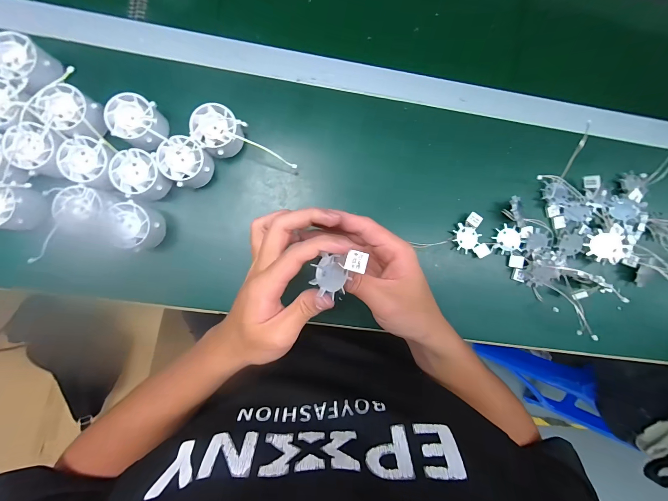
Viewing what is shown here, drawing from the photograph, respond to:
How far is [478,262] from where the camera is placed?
0.37 m

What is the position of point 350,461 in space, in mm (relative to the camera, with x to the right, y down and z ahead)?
(12, 150, 200)

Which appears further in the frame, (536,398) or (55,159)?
(536,398)

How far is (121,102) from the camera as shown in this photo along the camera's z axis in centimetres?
30.7

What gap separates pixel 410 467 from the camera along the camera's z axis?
0.661ft

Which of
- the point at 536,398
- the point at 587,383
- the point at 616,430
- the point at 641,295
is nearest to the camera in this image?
the point at 641,295

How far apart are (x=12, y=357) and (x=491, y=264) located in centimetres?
98.3

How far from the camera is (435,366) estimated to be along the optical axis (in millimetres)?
277

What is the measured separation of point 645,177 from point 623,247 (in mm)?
105

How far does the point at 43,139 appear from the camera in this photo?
0.986 ft

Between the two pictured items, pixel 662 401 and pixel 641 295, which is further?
pixel 662 401

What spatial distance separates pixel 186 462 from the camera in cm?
21.0

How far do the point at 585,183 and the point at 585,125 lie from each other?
3.21 inches

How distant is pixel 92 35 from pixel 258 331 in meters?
0.41

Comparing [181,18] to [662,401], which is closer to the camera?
[181,18]

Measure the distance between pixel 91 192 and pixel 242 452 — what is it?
0.987ft

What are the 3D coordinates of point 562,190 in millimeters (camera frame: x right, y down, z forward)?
(301, -79, 374)

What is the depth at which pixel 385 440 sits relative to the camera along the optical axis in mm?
220

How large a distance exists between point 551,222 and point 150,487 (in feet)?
1.64

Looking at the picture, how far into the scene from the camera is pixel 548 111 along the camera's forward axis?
0.35 metres

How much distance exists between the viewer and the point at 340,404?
0.25 m

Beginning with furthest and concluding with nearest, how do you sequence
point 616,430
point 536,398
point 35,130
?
point 536,398 > point 616,430 > point 35,130

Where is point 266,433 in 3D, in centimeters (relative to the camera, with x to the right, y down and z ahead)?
(-5.4, 14.7, 22.6)
